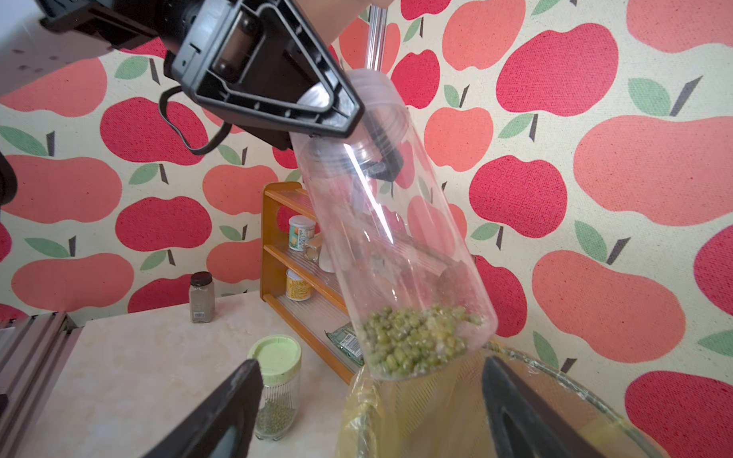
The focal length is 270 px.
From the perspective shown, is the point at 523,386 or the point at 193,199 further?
the point at 193,199

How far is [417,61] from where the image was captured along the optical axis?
70.2 centimetres

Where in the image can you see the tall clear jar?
(390, 248)

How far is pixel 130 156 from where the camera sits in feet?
1.938

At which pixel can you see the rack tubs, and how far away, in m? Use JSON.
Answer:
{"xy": [301, 233], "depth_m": 0.678}

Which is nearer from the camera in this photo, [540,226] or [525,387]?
[525,387]

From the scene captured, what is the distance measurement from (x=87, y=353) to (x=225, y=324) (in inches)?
9.37

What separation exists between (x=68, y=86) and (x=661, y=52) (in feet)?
3.247

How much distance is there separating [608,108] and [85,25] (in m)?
0.606

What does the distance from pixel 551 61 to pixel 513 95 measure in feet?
0.240

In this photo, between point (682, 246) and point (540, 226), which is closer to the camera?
point (682, 246)

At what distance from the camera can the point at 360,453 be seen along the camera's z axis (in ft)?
0.593

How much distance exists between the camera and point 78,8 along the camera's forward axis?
0.158 m

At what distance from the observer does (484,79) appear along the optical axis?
1.838 ft

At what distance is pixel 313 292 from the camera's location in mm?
790

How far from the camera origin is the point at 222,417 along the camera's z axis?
0.251 feet

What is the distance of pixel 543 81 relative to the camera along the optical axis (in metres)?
0.471

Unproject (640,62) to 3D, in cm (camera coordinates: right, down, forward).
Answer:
(39.3, -22.3, 37.3)

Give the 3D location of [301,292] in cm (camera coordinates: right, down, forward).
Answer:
(-17.8, 16.2, 74.0)
